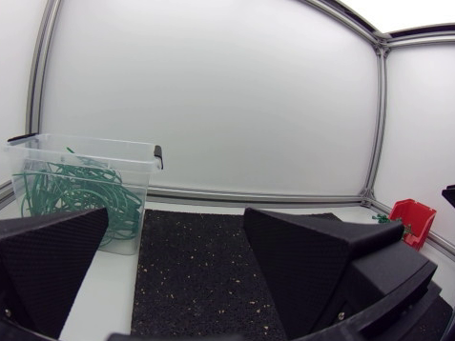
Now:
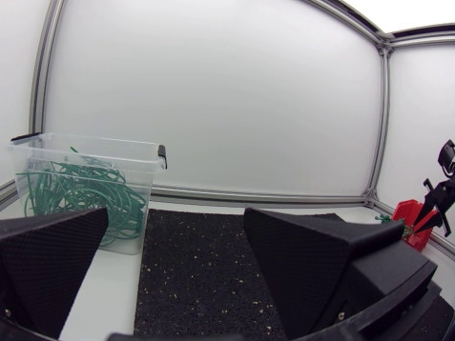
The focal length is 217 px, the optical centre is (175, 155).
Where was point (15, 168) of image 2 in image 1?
[12, 168]
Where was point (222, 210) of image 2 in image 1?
[218, 211]
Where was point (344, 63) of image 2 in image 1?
[341, 63]
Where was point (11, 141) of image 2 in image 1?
[8, 142]
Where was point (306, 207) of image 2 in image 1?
[303, 206]
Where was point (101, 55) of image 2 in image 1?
[98, 56]
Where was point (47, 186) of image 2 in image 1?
[43, 186]
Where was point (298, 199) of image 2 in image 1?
[294, 199]
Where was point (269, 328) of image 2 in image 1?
[266, 328]
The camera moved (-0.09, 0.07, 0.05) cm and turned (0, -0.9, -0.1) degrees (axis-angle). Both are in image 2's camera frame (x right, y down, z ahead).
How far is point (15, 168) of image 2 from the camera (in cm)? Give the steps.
Match in image 1: (12, 168)
Lens distortion: too large to triangulate
Estimated depth: about 29.7 cm
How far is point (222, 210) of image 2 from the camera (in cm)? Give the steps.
Match in image 1: (218, 211)
Lens distortion: small
Without the rotation = (218, 211) rotated by (0, 0.9, 0.1) degrees = (221, 211)
Disparity in x = 221 - 222 = -1 px, too small to triangulate
Estimated depth: about 59.2 cm
